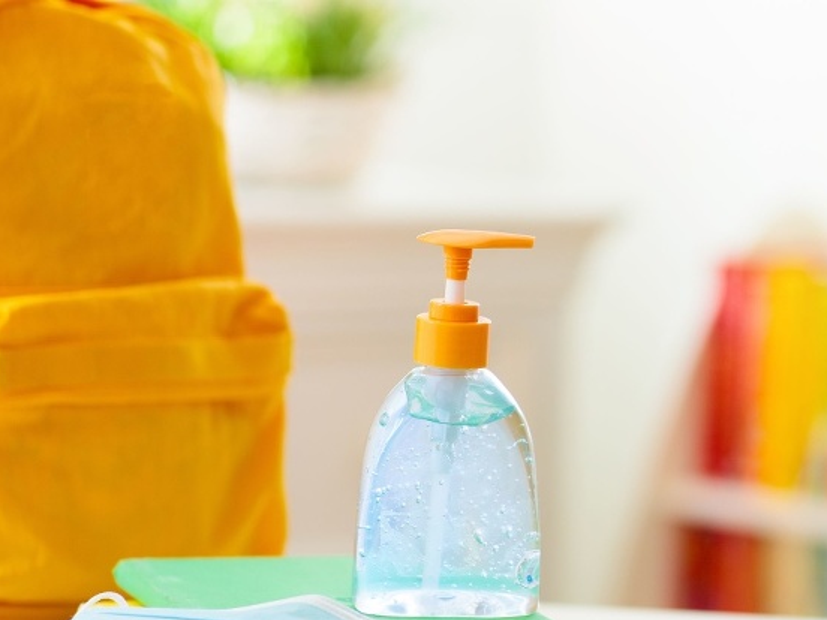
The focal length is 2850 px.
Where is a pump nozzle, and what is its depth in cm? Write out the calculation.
Position in the image: (453, 312)
Edge pixels: (442, 367), (475, 231)
Size in the image = √((475 - 442)² + (367 - 231)²) = 140 px
True size ≈ 5.9 cm
Distance = focal length · true size / size in the image = 2850 · 5.9 / 140 = 120.1 cm
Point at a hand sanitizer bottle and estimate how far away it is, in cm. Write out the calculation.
Position in the image: (450, 470)
Edge pixels: (441, 614), (462, 231)
Size in the image = √((462 - 441)² + (614 - 231)²) = 384 px
True size ≈ 16.3 cm
Distance = focal length · true size / size in the image = 2850 · 16.3 / 384 = 121.0 cm
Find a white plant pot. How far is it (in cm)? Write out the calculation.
Position in the image: (301, 131)
Edge pixels: (225, 137), (379, 122)
Size in the image = √((379 - 225)² + (137 - 122)²) = 155 px
True size ≈ 14.2 cm
Distance = focal length · true size / size in the image = 2850 · 14.2 / 155 = 261.1 cm
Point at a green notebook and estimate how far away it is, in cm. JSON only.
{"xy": [328, 583], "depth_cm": 128.6}
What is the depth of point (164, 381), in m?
1.435
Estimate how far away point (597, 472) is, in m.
3.297
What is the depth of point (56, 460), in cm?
140.3
